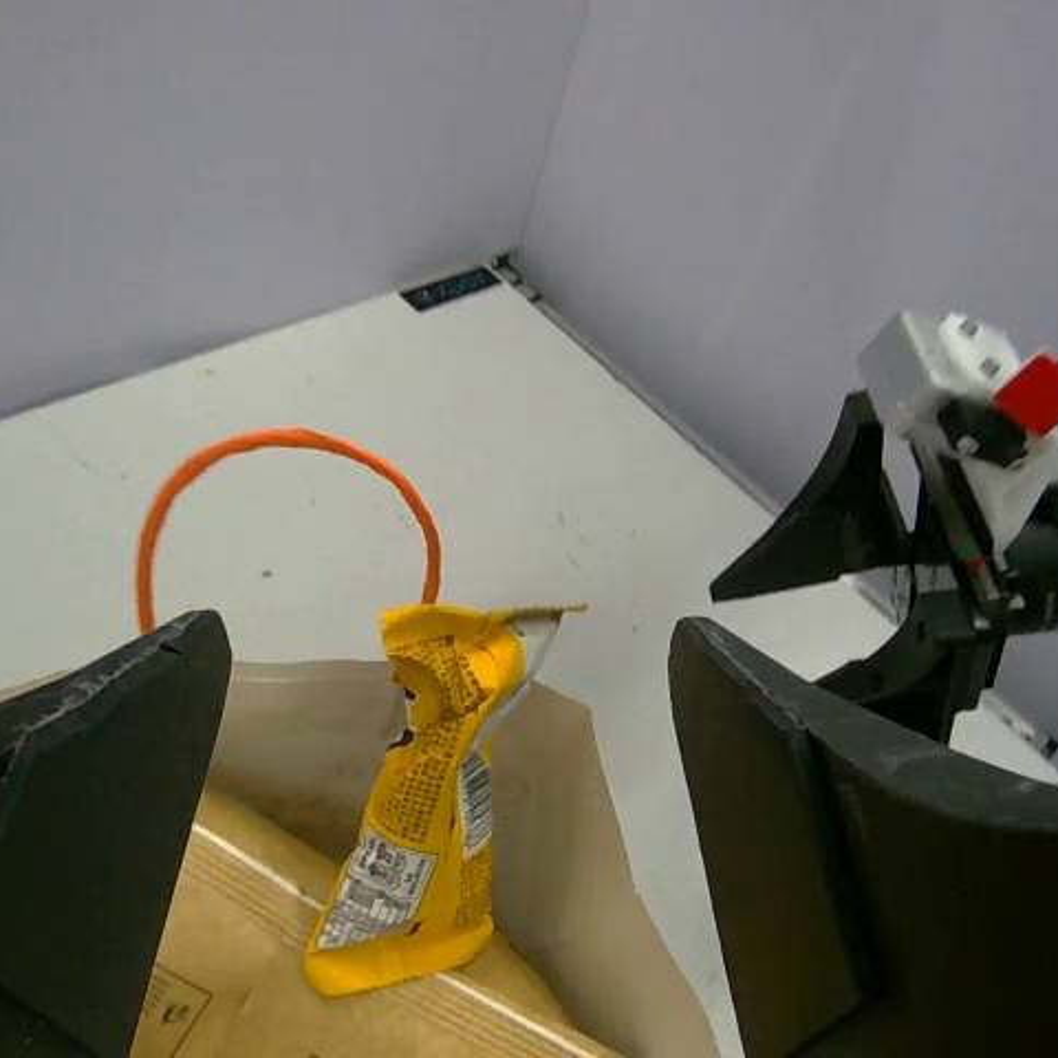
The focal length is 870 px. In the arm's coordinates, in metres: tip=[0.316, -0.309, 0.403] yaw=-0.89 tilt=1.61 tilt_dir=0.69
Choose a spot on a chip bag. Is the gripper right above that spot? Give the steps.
Chip bag: pixel (415, 818)
Spot straight below the gripper: (354, 893)
Offset right in the picture ≈ 0.013 m
Offset up in the picture ≈ 0.014 m
Picture right, in the arm's axes = (cos(yaw), sin(yaw)) = (cos(-0.89), sin(-0.89)) = (0.629, -0.777)
Picture up, in the arm's axes = (-sin(yaw), cos(yaw)) = (0.777, 0.629)
Move = offset right × picture right + offset up × picture up = 0.013 × (0.629, -0.777) + 0.014 × (0.777, 0.629) = (0.019, -0.001) m
New position = tip + move = (0.316, -0.309) + (0.019, -0.001) = (0.335, -0.310) m
Distance to move = √(0.019² + (-0.001)²) = 0.019 m
Lined up (within 0.02 m)? 0.019 < 0.02, so yes
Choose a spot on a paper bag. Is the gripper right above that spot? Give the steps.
Paper bag: pixel (591, 847)
Spot straight below the gripper: (354, 893)
Offset right in the picture ≈ 0.075 m
Offset up in the picture ≈ 0.023 m
Picture right, in the arm's axes = (cos(yaw), sin(yaw)) = (cos(-0.89), sin(-0.89)) = (0.629, -0.777)
Picture up, in the arm's axes = (-sin(yaw), cos(yaw)) = (0.777, 0.629)
Move = offset right × picture right + offset up × picture up = 0.075 × (0.629, -0.777) + 0.023 × (0.777, 0.629) = (0.065, -0.044) m
New position = tip + move = (0.316, -0.309) + (0.065, -0.044) = (0.381, -0.353) m
Distance to move = √(0.065² + (-0.044)²) = 0.078 m
Lined up (within 0.02 m)? 0.078 ≥ 0.02, so no
